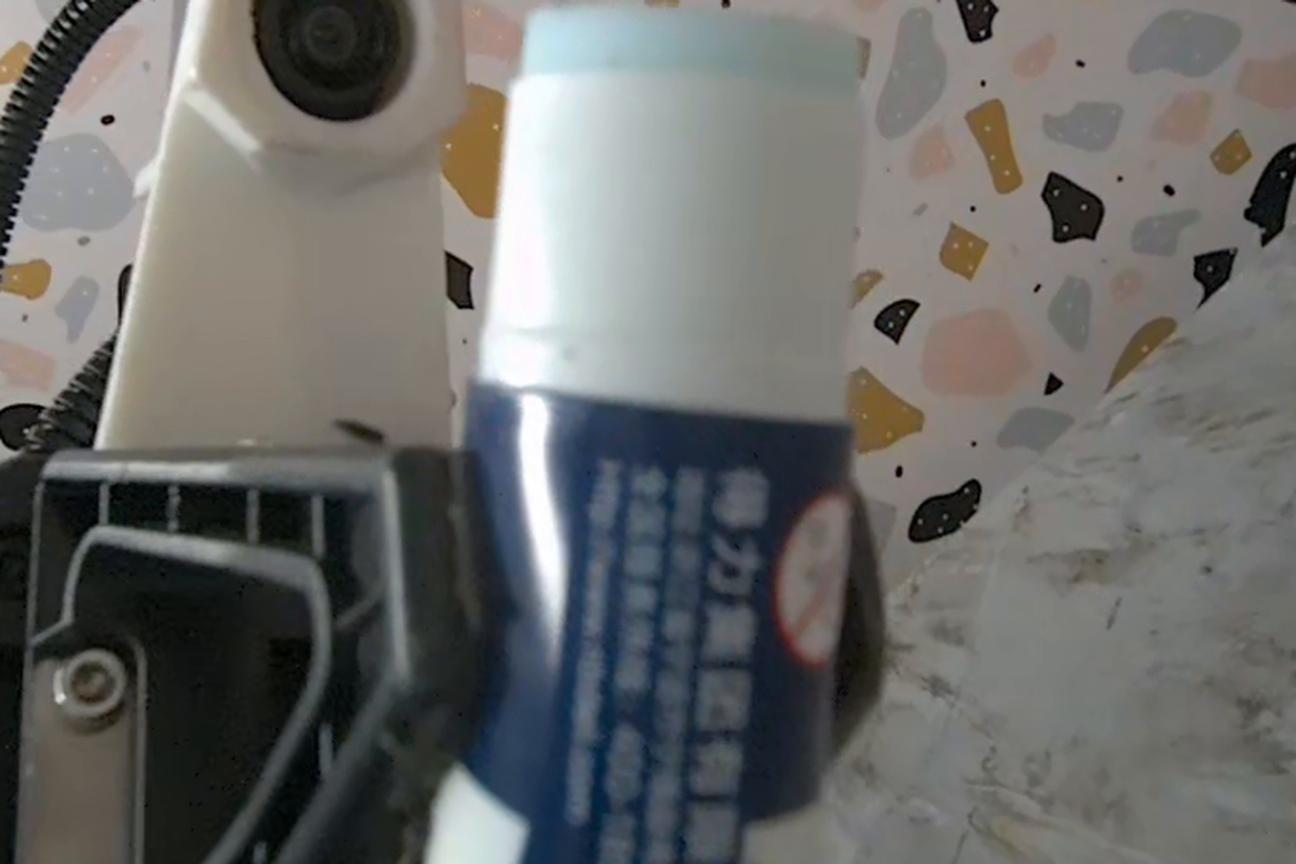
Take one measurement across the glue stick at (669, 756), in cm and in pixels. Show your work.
Physical span ~ 2.1 cm
Edge pixels: (474, 737), (821, 771)
Apparent span = sqrt((821 - 474)**2 + (771 - 737)**2) = 349 px
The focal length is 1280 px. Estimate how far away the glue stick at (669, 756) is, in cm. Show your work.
Depth = focal length * physical span / apparent span = 1280 * 2.1 / 349 = 7.7 cm
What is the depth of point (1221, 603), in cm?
51.4
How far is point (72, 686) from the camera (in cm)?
12.6
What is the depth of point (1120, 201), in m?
0.715
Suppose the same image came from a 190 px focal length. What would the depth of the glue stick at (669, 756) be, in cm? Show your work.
Depth = focal length * physical span / apparent span = 190 * 2.1 / 349 = 1.1 cm
